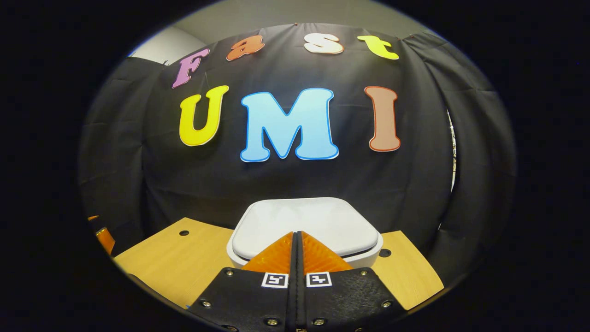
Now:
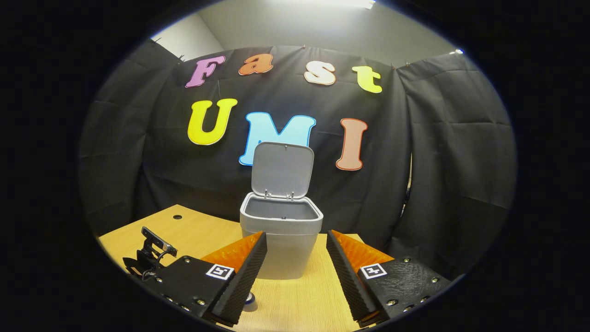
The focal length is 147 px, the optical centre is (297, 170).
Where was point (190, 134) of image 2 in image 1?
[182, 136]
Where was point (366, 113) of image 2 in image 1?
[390, 80]
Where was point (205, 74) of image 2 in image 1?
[191, 70]
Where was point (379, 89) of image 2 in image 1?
[395, 56]
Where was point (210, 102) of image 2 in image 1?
[198, 96]
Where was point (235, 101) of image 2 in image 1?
[226, 87]
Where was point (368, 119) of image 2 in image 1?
[395, 87]
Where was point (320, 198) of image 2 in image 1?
[354, 191]
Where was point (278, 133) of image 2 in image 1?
[286, 113]
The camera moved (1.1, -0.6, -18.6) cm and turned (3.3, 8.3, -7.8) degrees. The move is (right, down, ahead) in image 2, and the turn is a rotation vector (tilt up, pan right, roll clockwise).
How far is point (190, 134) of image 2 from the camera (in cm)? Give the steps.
Match in image 1: (182, 136)
Lens distortion: too large to triangulate
Estimated depth ≈ 65.2 cm
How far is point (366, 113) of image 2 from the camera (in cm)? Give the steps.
Match in image 1: (390, 80)
Lens distortion: too large to triangulate
Estimated depth ≈ 69.3 cm
